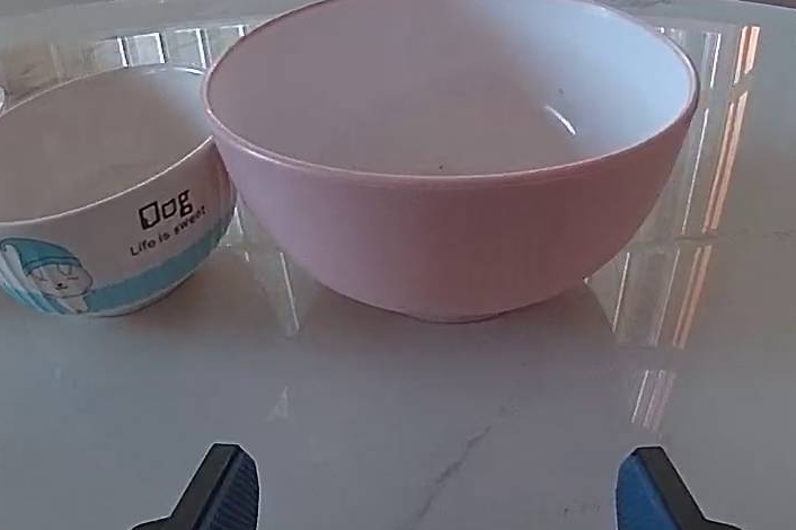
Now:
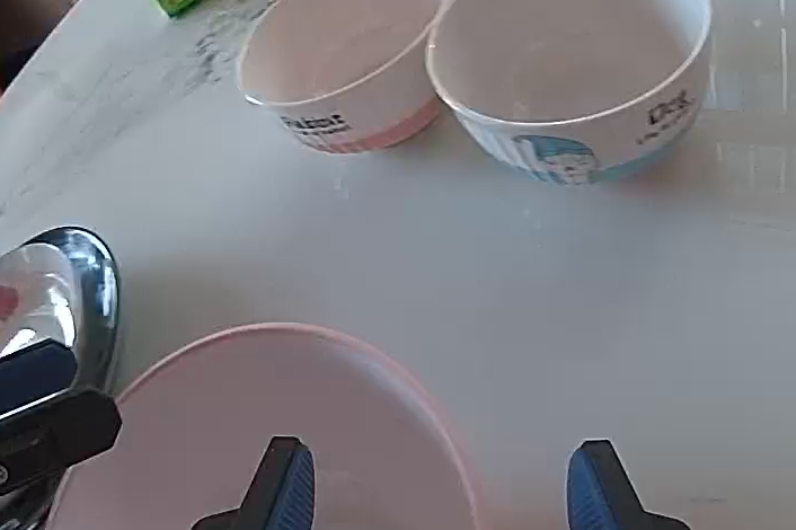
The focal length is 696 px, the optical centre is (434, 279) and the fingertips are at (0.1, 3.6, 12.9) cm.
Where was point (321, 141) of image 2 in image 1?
out of view
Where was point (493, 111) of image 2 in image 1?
out of view
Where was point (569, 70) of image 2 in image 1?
[79, 180]
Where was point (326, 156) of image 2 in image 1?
out of view
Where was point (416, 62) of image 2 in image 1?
out of view
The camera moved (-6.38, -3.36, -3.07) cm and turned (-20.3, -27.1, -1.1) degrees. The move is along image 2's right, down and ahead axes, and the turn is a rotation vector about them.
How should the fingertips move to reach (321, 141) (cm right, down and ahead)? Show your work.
Same point in image 1: out of view, so can't triangulate
Depth by eye ~ 30.6 cm
Right of the camera ~ -5.1 cm
Down from the camera ~ -6.2 cm
From the fingertips = (right, down, depth) - fingertips = (-5.1, -6.2, 30.6) - (0.1, 3.6, 12.9) = (-5.2, -9.8, 17.7) cm
Would closing now pinch that exact spot? no
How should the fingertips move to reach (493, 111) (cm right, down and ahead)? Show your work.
Same point in image 1: out of view, so can't triangulate
Depth by eye ~ 28.7 cm
Right of the camera ~ 2.5 cm
Down from the camera ~ -7.1 cm
From the fingertips = (right, down, depth) - fingertips = (2.5, -7.1, 28.7) - (0.1, 3.6, 12.9) = (2.4, -10.7, 15.8) cm
Would closing now pinch that exact spot? no
